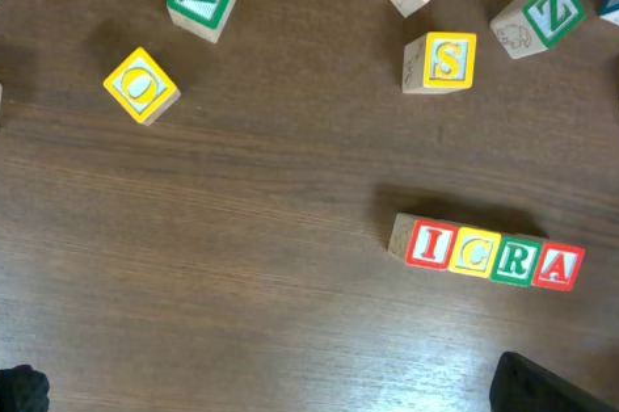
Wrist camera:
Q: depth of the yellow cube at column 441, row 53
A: 25.0 centimeters
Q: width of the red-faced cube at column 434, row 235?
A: 2.8 centimeters
